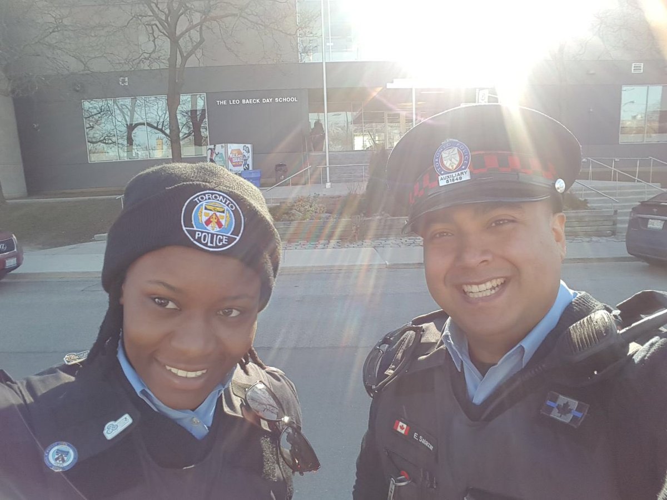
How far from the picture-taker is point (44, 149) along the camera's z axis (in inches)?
946

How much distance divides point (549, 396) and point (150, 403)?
42.7 inches

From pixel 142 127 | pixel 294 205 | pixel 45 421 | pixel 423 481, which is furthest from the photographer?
pixel 142 127

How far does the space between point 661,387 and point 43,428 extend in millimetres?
1413

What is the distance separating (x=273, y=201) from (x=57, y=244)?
6.49m

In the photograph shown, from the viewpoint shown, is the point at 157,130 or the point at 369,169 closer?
the point at 369,169

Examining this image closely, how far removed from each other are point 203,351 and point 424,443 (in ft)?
2.27

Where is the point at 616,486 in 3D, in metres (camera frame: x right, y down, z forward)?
(0.64, 0.54, 1.07)

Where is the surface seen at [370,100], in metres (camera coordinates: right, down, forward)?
(2.05, -8.26, 25.91)

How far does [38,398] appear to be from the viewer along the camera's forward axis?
3.87 feet

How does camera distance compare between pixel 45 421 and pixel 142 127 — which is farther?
pixel 142 127

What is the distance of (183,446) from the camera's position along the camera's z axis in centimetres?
127

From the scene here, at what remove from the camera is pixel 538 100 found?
24344 mm

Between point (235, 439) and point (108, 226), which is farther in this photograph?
point (108, 226)

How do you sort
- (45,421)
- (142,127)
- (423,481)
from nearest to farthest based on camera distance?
(45,421) → (423,481) → (142,127)

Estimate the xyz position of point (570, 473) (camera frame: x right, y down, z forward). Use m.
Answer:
(0.56, 0.53, 1.11)

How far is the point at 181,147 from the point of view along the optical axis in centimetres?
2444

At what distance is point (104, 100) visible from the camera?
930 inches

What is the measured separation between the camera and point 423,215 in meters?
1.47

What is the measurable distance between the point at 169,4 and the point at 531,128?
18.7 meters

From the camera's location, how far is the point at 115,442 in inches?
45.9

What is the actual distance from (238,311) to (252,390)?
0.30m

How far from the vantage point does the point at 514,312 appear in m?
1.37
